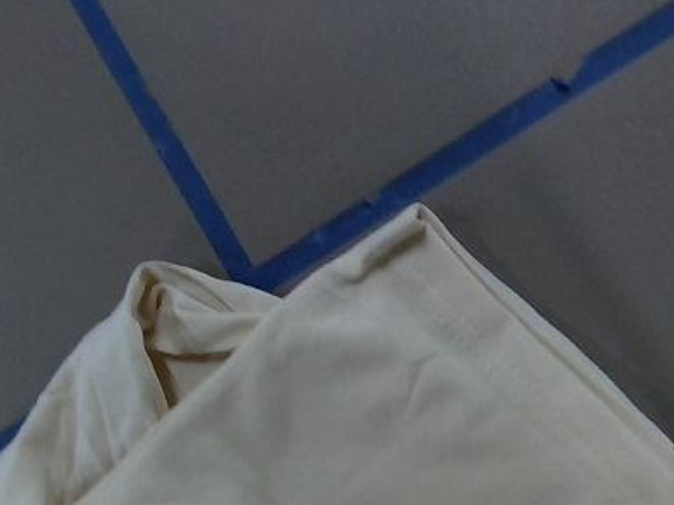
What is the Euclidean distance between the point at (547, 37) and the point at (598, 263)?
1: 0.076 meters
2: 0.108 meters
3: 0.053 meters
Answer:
1
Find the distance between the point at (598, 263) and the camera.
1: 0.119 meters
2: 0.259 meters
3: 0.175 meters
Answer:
2
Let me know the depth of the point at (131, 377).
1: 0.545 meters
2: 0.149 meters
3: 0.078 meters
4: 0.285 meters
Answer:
4
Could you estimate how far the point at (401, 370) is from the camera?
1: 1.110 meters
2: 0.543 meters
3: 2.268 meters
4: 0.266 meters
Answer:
4
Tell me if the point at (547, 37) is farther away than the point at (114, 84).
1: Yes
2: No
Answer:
2
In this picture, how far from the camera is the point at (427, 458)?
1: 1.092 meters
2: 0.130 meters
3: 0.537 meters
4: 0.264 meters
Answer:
4
